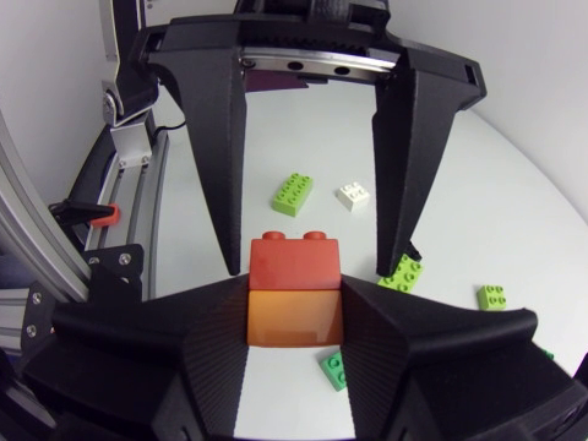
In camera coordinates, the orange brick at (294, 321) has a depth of 9.5 cm.
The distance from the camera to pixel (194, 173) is 41.4 cm.
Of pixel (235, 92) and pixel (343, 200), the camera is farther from pixel (343, 200).
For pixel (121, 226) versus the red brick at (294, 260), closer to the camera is the red brick at (294, 260).
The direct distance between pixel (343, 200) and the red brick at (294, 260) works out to 28.6 cm.
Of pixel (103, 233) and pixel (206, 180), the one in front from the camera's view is pixel (206, 180).
